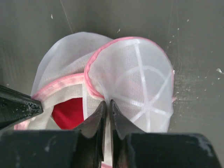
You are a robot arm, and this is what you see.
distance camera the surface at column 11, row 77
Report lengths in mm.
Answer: 261 millimeters
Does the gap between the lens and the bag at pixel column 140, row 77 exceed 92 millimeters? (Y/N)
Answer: Y
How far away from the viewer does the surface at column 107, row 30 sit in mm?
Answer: 214 millimeters
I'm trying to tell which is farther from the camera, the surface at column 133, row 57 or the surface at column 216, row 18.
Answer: the surface at column 216, row 18
